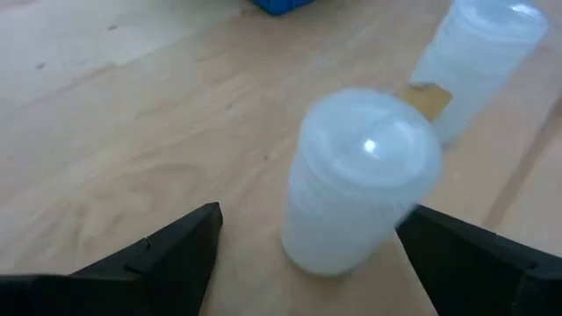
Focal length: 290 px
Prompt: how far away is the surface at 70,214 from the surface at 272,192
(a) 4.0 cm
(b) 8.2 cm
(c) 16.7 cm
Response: (b) 8.2 cm

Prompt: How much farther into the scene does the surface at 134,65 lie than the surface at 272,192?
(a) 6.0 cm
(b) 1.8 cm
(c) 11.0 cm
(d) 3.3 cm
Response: (d) 3.3 cm

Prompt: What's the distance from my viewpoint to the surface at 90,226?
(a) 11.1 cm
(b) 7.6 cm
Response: (a) 11.1 cm

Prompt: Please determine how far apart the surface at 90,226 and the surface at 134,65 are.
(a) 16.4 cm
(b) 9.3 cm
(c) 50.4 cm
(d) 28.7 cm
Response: (b) 9.3 cm

